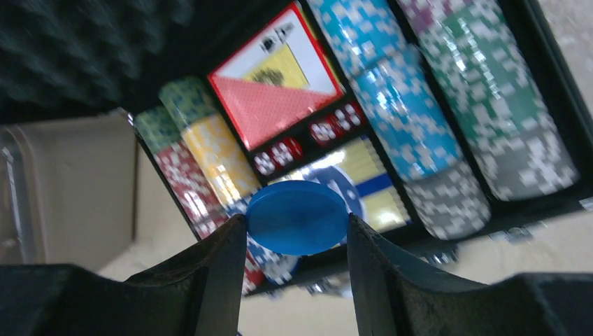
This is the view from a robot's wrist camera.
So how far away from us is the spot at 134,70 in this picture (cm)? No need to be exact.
24
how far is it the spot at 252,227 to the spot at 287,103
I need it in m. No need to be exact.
0.10
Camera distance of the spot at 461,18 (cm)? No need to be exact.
14
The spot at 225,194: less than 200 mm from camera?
no
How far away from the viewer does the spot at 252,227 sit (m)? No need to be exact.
0.14
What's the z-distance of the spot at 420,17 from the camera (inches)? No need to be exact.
6
